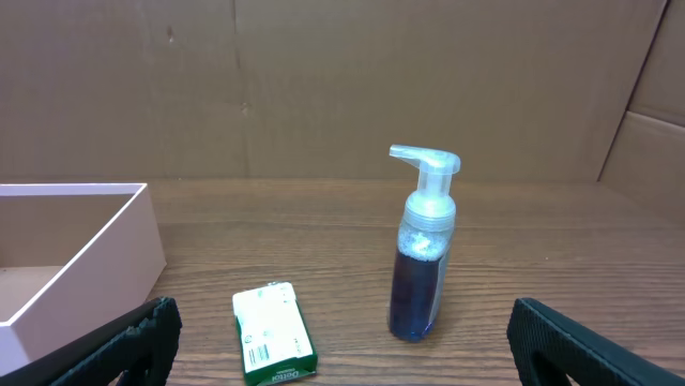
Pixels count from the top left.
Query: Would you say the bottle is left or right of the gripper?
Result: Right
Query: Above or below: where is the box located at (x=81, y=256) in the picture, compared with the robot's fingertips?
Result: Above
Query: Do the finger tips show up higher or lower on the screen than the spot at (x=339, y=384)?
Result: Higher
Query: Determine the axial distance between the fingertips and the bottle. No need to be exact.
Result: Roughly 7 inches
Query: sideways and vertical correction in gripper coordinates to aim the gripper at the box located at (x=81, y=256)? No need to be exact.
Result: 7 inches to the left, then 3 inches down
